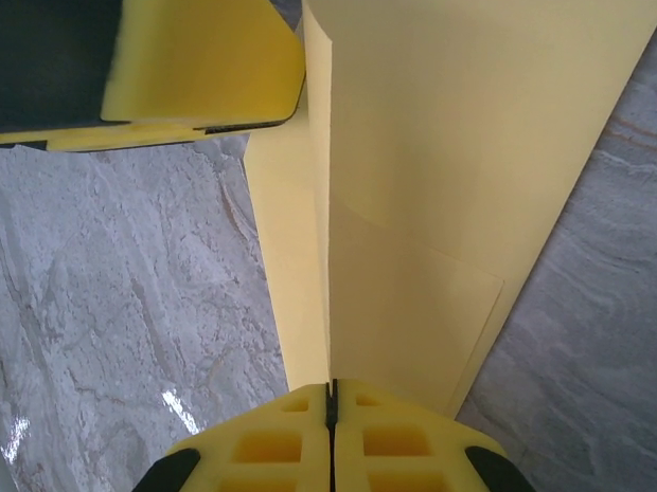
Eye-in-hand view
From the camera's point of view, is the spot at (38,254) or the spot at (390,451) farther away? The spot at (38,254)
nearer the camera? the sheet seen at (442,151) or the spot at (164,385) The sheet seen at (442,151)
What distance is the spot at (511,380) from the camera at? 89 mm
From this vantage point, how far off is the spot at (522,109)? 92 mm
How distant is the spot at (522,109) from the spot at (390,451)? 77 mm
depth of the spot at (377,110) 112 mm
